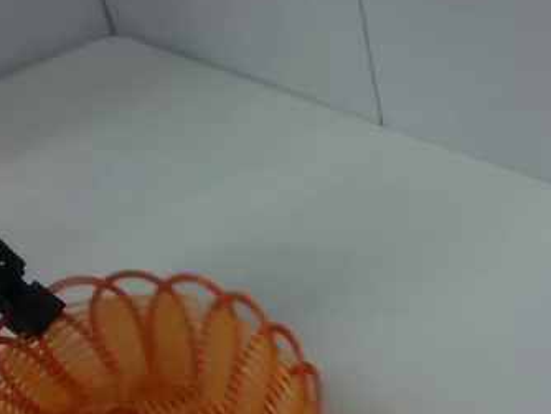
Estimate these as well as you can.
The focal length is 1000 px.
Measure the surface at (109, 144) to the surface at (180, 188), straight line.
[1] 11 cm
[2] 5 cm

1

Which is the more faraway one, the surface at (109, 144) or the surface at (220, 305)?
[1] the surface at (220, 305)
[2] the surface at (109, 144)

2

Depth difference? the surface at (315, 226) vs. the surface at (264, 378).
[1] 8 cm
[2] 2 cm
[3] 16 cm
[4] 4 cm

3

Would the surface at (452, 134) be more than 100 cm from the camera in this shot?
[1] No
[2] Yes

1

